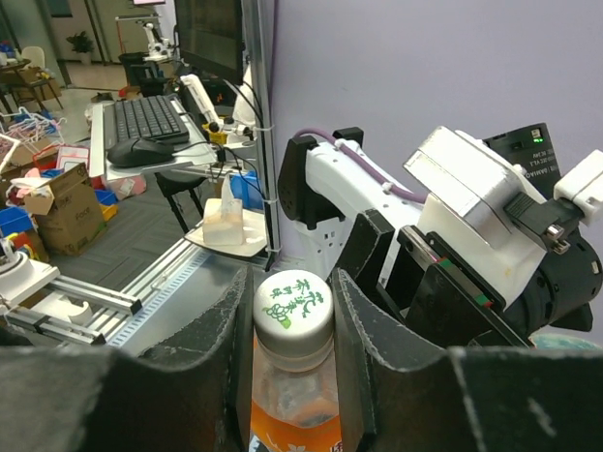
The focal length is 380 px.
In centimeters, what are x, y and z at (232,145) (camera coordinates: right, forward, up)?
(-15.3, 84.1, 17.9)

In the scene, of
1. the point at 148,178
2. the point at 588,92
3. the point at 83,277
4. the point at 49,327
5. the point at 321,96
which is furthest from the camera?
the point at 148,178

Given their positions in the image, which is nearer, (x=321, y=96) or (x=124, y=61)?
(x=321, y=96)

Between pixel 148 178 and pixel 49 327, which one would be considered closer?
pixel 49 327

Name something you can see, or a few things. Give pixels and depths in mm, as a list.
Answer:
- white cap (292, 304): 117 mm

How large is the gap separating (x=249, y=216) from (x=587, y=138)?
0.79 meters

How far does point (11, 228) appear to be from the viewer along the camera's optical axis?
213.1 centimetres

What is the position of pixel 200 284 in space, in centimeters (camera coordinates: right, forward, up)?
(-24.4, 91.9, -14.1)

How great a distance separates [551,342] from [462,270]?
667 mm

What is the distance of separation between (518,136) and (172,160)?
1.734ft

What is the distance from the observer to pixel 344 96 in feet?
2.37

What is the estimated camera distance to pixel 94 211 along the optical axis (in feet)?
8.24

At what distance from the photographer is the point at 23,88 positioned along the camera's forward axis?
426.5 cm

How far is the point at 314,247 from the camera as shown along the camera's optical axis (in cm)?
52.5

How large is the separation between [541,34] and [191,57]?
62.5cm

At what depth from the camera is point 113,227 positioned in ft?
8.68

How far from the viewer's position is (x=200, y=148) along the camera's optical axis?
0.67 m

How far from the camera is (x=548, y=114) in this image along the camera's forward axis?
608 mm
